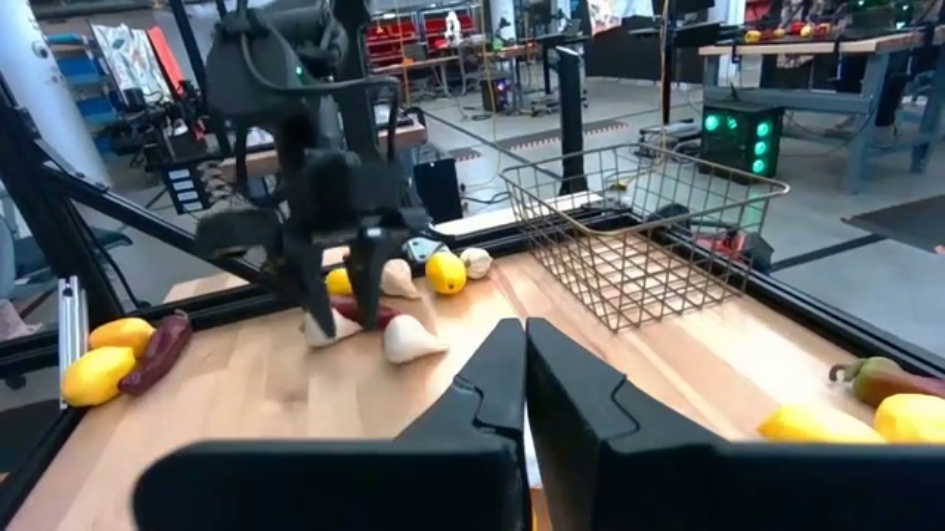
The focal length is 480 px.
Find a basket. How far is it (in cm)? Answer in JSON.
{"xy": [665, 252], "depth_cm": 64.7}
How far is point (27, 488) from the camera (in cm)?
40.6
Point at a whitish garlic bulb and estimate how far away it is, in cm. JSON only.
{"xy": [411, 341], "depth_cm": 49.1}
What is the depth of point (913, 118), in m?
3.304
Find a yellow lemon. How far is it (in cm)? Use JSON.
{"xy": [445, 264], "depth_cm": 61.2}
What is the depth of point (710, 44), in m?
3.482
